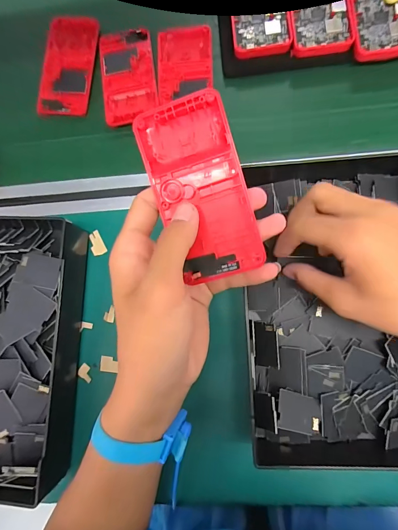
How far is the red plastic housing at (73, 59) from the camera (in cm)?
38.5
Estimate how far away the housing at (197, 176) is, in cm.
22.0
